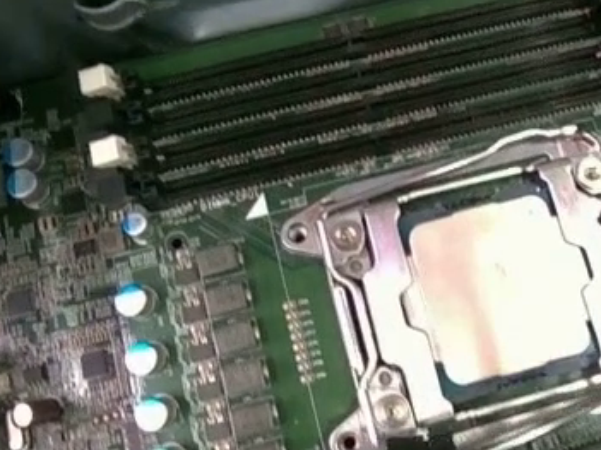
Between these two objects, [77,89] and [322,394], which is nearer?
[322,394]

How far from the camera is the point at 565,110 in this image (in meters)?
0.187

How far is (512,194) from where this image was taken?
180 millimetres

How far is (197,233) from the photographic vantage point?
0.189m

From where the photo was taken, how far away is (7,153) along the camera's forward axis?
0.621 ft

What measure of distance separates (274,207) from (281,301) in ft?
0.085

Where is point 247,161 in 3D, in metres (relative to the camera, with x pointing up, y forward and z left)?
(0.018, 0.190, 0.014)

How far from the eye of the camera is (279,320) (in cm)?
18.2

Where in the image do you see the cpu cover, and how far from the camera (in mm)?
(362,279), 178 mm

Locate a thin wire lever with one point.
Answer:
(526, 132)

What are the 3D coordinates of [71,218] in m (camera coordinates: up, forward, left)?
(0.002, 0.193, 0.062)

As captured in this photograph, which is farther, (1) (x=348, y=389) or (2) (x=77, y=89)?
(2) (x=77, y=89)

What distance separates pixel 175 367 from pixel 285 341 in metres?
0.029

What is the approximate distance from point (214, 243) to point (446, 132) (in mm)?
71

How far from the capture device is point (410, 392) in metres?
0.170

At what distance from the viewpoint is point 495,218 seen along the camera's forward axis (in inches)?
6.89

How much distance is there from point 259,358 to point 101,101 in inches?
3.07

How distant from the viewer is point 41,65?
0.654 feet
